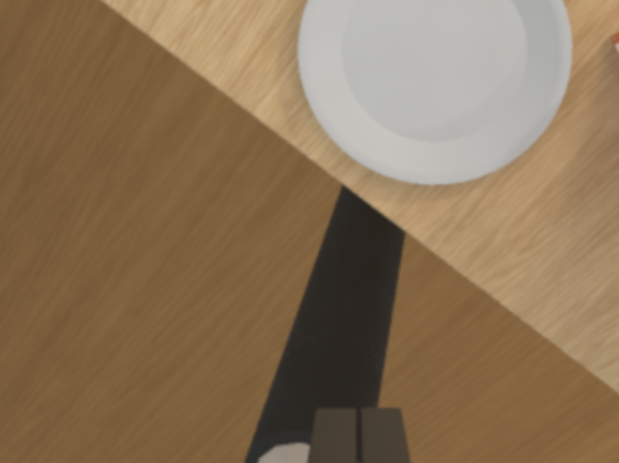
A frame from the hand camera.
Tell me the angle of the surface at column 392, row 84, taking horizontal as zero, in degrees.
approx. 0°

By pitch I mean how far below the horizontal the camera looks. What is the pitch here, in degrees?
approx. 59°

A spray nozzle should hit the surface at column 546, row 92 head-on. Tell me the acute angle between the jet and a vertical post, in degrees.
approx. 29°

